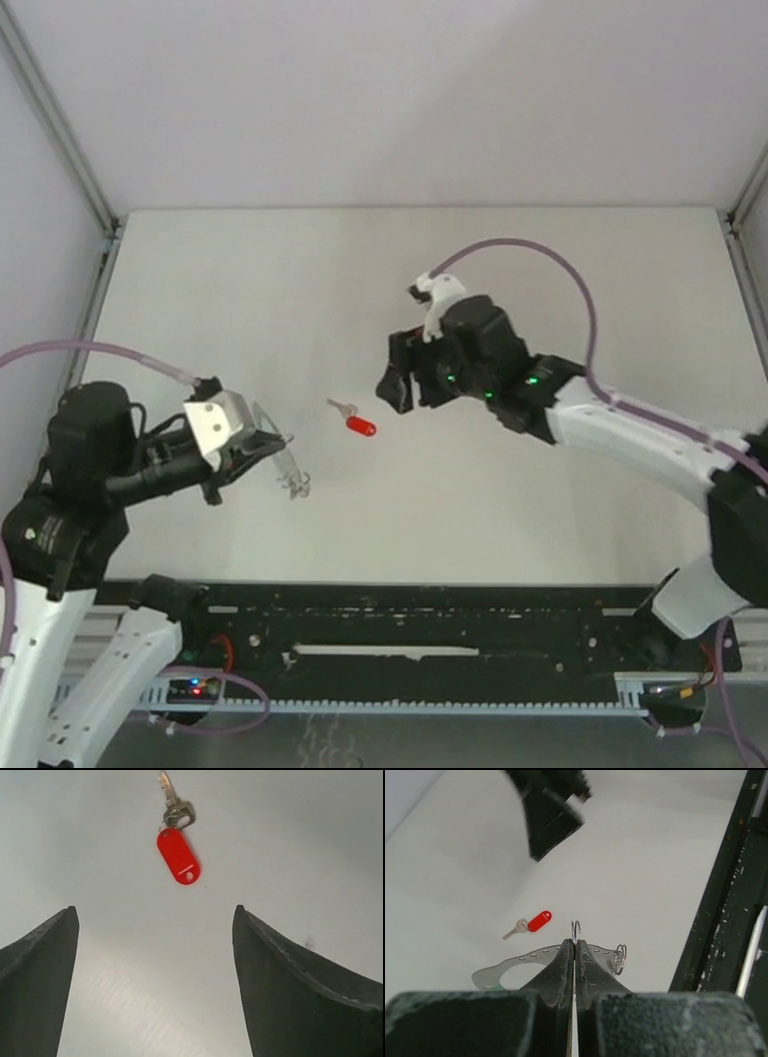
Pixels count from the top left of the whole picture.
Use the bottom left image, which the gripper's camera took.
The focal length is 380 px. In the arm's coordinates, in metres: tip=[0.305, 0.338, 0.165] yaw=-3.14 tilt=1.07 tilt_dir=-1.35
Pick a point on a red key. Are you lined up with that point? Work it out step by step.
Red key: pixel (177, 855)
Spot straight below the gripper: (230, 922)
Gap right in the picture ≈ -0.040 m
Gap up in the picture ≈ 0.054 m
Picture right, in the arm's axes = (cos(yaw), sin(yaw)) = (cos(-3.14), sin(-3.14)) = (-1.000, -0.002)
Picture up, in the arm's axes = (-sin(yaw), cos(yaw)) = (0.002, -1.000)
Move = gap right * picture right + gap up * picture up = -0.040 * (-1.000, -0.002) + 0.054 * (0.002, -1.000) = (0.040, -0.054) m
New position = tip + move = (0.305, 0.338) + (0.040, -0.054) = (0.345, 0.284) m
Length of the move = sqrt(0.040^2 + (-0.054)^2) = 0.067 m
Lined up (within 0.02 m)? 0.067 >= 0.02, so no
